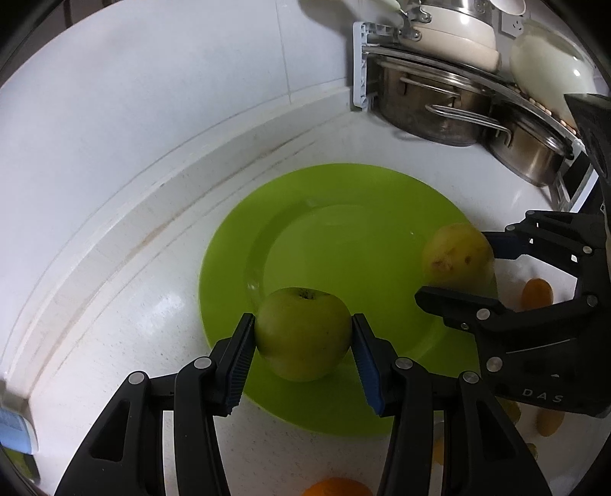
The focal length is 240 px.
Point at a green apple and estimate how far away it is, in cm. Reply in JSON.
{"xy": [302, 326], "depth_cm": 9.3}
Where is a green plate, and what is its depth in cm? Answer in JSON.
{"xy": [346, 231], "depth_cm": 18.5}
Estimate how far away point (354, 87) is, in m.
0.29
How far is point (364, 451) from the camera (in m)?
0.10
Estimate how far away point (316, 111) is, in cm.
29.0
